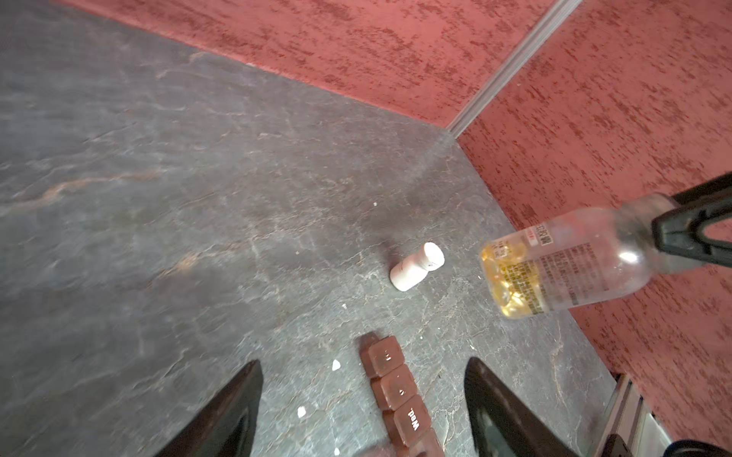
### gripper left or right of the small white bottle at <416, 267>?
Left

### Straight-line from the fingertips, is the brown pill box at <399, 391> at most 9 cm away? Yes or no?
No

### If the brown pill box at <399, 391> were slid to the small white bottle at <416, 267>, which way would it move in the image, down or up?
Up

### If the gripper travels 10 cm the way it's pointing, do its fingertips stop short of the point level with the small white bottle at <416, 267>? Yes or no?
Yes

